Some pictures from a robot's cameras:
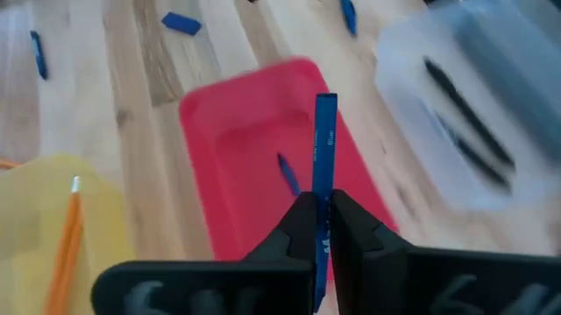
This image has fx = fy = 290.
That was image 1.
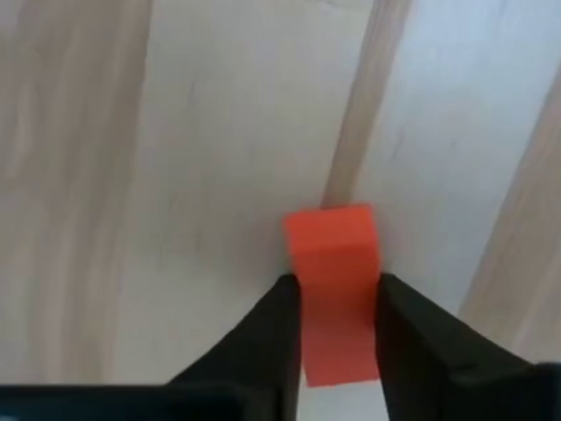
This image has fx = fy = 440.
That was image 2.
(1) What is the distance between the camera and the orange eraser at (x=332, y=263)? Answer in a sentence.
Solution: The depth is 9.8 cm.
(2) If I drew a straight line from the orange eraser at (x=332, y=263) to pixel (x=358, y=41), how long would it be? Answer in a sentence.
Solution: The distance is about 4.8 cm.
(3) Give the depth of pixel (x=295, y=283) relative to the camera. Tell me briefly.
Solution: Roughly 9.7 cm from the viewpoint.
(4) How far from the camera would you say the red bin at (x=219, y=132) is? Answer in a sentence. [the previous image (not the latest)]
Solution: That's 28.4 cm.
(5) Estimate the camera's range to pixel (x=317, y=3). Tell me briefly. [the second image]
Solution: Close to 8.7 cm.
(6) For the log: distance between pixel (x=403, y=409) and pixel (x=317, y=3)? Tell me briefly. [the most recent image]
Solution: Close to 8.1 cm.
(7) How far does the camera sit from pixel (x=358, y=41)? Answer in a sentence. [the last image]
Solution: Pixel (x=358, y=41) sits about 8.9 cm away.
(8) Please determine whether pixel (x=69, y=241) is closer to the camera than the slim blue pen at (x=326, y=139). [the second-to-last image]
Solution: no
